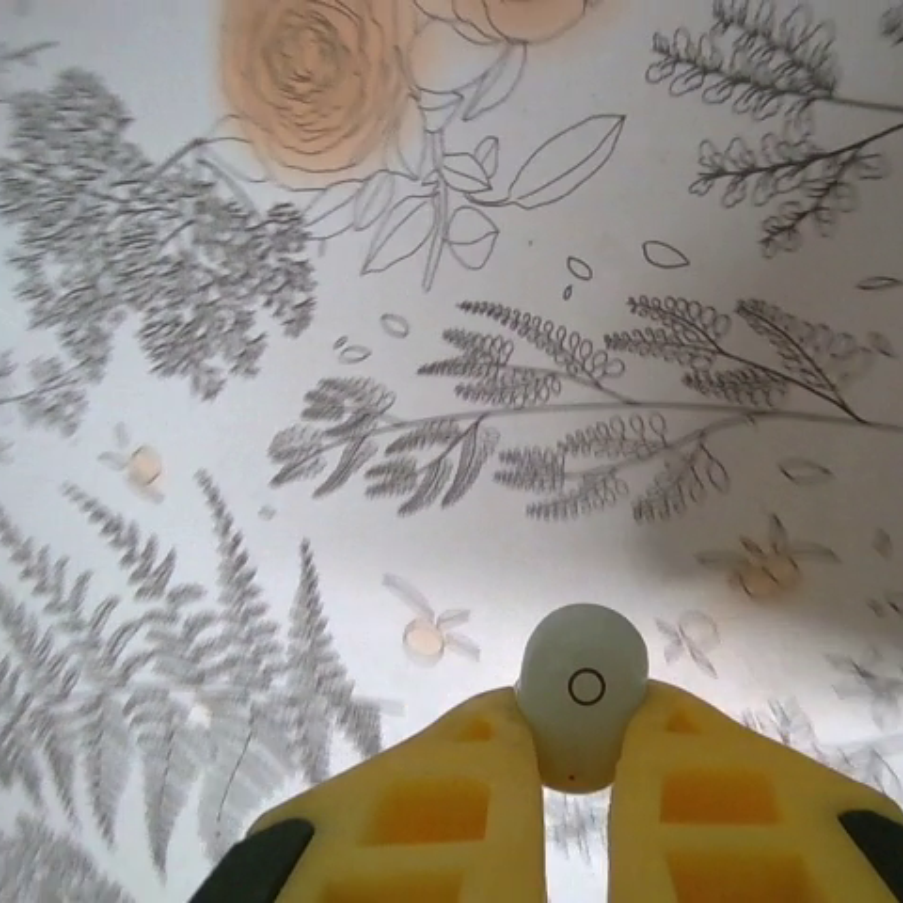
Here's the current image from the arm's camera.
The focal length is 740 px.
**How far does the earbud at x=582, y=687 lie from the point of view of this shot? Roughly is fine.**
Roughly 3 inches

